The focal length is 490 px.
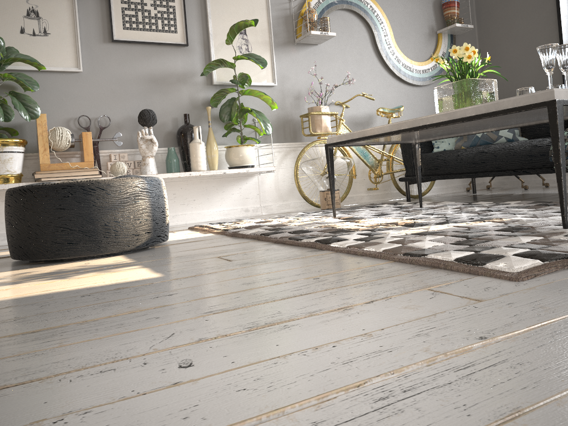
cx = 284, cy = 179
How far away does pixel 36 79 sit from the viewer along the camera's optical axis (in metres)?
3.37

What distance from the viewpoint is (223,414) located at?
0.56 m

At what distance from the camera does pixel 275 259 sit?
1.66 m

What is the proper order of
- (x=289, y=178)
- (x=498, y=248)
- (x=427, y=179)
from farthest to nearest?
(x=289, y=178) → (x=427, y=179) → (x=498, y=248)

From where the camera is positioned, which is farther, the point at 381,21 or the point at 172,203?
the point at 381,21

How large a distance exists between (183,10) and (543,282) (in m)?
3.48

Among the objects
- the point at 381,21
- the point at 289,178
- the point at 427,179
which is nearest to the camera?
the point at 427,179

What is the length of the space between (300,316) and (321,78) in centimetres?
353

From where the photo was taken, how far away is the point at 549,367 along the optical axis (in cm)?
62

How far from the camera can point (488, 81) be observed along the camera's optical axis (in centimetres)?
240

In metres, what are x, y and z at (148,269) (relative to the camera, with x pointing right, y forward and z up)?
(-0.46, 1.68, -0.31)

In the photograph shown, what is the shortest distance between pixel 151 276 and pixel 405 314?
897 millimetres

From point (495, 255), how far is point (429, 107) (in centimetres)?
406

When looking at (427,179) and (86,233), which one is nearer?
(86,233)

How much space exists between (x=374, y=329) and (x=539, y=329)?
25 centimetres

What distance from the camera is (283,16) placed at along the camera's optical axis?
432cm

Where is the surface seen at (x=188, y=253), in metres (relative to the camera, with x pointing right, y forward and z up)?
(-0.39, 2.01, -0.30)

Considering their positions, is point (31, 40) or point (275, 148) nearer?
point (31, 40)

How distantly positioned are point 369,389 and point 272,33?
393 centimetres

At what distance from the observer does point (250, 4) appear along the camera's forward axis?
415cm

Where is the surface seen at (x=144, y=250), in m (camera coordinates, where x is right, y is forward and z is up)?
(-0.64, 2.24, -0.33)

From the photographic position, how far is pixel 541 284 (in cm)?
105

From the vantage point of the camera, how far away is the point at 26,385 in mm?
705
